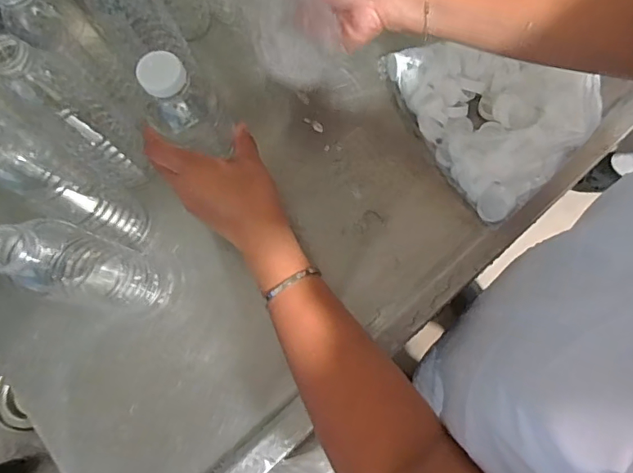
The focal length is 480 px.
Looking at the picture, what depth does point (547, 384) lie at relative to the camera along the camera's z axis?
0.221 metres

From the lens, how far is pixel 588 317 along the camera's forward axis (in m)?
0.235

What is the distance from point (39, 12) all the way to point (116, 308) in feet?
0.903

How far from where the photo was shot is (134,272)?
514 mm

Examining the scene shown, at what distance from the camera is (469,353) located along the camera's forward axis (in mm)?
349

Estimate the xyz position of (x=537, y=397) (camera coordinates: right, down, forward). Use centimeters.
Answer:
(10.3, 7.4, 22.1)

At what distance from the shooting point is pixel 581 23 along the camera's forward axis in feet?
1.122

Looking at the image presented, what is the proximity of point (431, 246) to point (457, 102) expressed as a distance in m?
0.163

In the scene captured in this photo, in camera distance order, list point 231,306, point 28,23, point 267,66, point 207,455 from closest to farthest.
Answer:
point 267,66 → point 28,23 → point 207,455 → point 231,306

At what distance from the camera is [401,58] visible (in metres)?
0.528

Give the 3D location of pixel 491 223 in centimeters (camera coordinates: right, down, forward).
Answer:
(18.3, -1.4, 48.9)

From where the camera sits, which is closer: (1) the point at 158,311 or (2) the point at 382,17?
(2) the point at 382,17

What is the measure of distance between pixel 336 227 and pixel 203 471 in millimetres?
263

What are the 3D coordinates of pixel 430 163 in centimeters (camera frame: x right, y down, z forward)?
(12.7, -8.1, 52.3)

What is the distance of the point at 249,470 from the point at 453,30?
430 mm

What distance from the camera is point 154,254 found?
51.9 centimetres

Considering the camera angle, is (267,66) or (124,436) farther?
(124,436)

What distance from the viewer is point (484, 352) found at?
0.319 m

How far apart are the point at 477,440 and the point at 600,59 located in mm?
295

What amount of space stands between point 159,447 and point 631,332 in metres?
0.418

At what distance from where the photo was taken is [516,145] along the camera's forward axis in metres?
0.472

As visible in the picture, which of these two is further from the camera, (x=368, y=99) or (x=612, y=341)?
(x=368, y=99)

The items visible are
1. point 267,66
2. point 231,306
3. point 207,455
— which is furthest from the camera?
point 231,306
